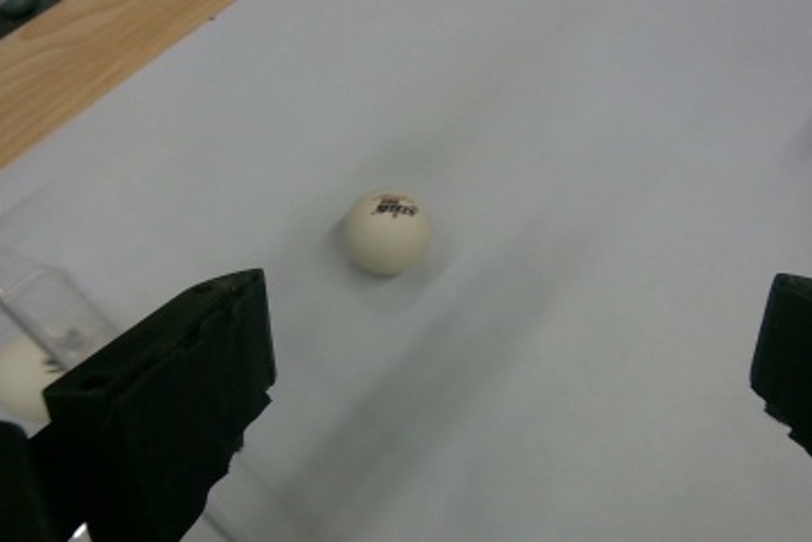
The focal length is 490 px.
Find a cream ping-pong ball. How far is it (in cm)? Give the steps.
Pixel: (389, 220)
Endpoints: (356, 202), (415, 261)
Size in pixels = sqrt((415 - 356)^2 + (261 - 202)^2) = 83 px
Actual size ≈ 3.7 cm
Depth = focal length * actual size / size in pixels = 490 * 3.7 / 83 = 21.8 cm
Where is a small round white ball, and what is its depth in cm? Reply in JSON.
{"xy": [23, 373], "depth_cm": 21.6}
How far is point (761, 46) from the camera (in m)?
0.30
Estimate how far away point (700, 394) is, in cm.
23.6
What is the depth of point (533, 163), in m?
0.27
